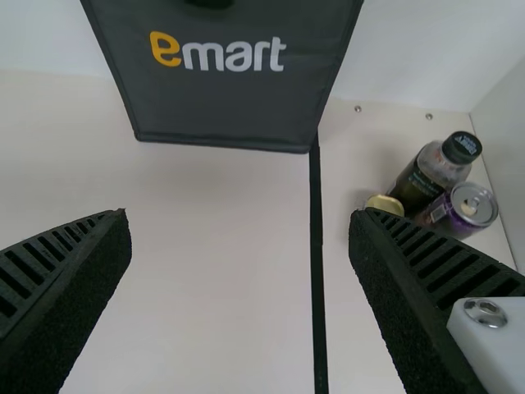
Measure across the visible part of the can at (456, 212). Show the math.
Actual span ≈ 5.3 cm
Edge pixels: (444, 193), (471, 234)
Span in the image = √((471 - 444)² + (234 - 193)²) = 49 px
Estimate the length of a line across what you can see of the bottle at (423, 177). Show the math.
Actual span ≈ 13.2 cm
Edge pixels: (394, 198), (478, 139)
Span in the image = √((478 - 394)² + (198 - 139)²) = 103 px
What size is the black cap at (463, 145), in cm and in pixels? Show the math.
Actual span ≈ 4.2 cm
Edge pixels: (449, 160), (474, 135)
Span in the image = √((474 - 449)² + (160 - 135)²) = 35 px
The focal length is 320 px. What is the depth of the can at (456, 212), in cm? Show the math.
Distance from the camera = focal length · actual span / span in the image = 320 · 5.3 / 49 = 34.6 cm
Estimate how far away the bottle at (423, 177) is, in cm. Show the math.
Distance from the camera = focal length · actual span / span in the image = 320 · 13.2 / 103 = 41.0 cm
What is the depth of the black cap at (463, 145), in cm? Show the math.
Distance from the camera = focal length · actual span / span in the image = 320 · 4.2 / 35 = 38.4 cm
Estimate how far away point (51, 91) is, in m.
0.57
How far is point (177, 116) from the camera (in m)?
0.48
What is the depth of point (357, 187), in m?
0.53
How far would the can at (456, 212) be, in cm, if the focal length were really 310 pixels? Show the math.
Distance from the camera = focal length · actual span / span in the image = 310 · 5.3 / 49 = 33.5 cm
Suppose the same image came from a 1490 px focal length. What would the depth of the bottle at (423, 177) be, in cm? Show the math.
Distance from the camera = focal length · actual span / span in the image = 1490 · 13.2 / 103 = 191.0 cm
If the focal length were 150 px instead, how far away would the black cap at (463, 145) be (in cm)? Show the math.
Distance from the camera = focal length · actual span / span in the image = 150 · 4.2 / 35 = 18.0 cm
